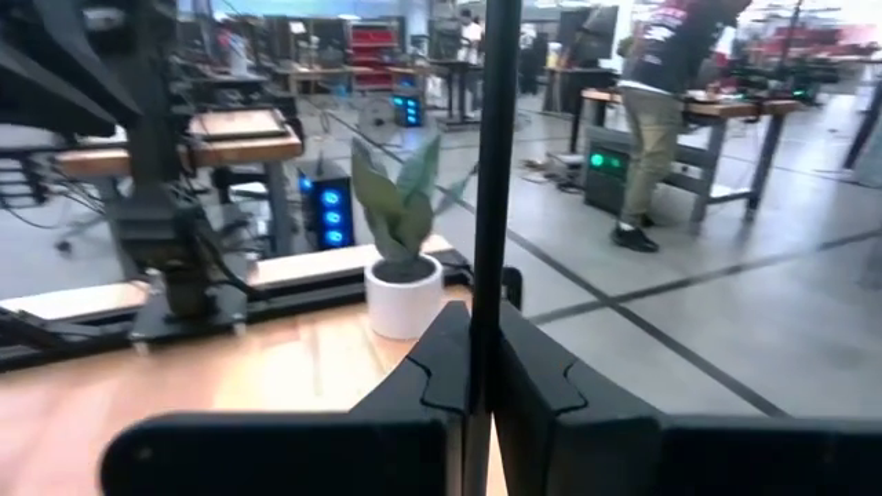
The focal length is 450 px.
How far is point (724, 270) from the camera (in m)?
2.472
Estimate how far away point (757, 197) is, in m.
3.099
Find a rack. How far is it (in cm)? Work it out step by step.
Position in the image: (375, 40)
Edge pixels: (350, 56), (397, 54)
Span in the image = sqrt((397 - 350)^2 + (56 - 54)^2) = 47 px
Physical span ≈ 57.1 cm
Depth = focal length * physical span / span in the image = 450 * 57.1 / 47 = 546.7 cm
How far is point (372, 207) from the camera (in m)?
0.482
